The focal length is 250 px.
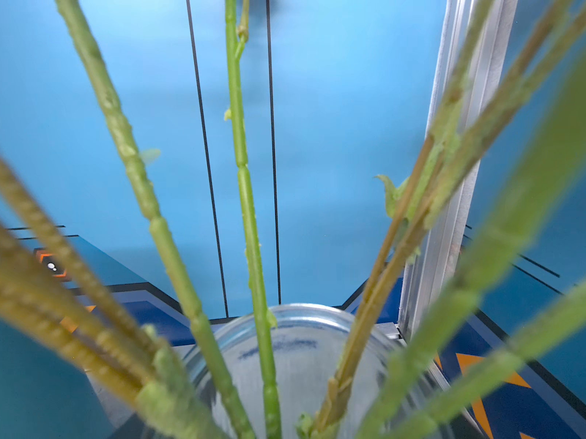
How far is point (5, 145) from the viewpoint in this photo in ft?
0.81

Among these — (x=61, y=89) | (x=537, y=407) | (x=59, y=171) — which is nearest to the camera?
(x=537, y=407)

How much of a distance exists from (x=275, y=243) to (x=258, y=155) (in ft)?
0.34

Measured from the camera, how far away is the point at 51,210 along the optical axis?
10.74 inches

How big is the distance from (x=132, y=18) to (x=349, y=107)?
0.722 feet

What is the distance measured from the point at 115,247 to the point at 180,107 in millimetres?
172

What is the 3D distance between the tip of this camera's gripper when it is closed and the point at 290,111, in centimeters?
22.9

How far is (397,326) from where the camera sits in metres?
0.37

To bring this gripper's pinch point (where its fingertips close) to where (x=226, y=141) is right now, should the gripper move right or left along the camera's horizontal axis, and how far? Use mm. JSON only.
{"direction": "left", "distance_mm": 73}

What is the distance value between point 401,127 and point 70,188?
0.37 meters

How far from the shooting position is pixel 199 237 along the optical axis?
302mm

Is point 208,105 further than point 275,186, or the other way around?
point 275,186

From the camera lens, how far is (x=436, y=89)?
0.864ft

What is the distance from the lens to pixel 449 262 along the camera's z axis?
30.1 centimetres

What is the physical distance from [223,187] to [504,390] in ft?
1.15

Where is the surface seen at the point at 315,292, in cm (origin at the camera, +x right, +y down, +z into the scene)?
(3.2, 9.5, 34.8)

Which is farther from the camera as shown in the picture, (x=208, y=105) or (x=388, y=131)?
(x=388, y=131)

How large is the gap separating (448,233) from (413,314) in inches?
4.78

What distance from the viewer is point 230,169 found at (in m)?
0.28

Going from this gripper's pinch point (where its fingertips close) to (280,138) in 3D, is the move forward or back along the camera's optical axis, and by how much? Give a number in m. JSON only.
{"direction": "forward", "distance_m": 0.175}

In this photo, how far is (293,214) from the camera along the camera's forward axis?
11.97 inches

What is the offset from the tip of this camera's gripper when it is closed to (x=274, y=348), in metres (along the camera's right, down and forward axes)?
(-0.008, -0.006, -0.008)

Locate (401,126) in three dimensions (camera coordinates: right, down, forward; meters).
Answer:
(0.125, -0.102, 0.279)

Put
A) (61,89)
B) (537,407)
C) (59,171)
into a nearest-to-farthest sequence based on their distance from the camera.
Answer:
(537,407)
(61,89)
(59,171)

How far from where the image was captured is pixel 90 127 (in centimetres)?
24.9

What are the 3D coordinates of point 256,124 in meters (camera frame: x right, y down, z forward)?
(-0.039, -0.096, 0.264)

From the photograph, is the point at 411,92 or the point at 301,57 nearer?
the point at 301,57
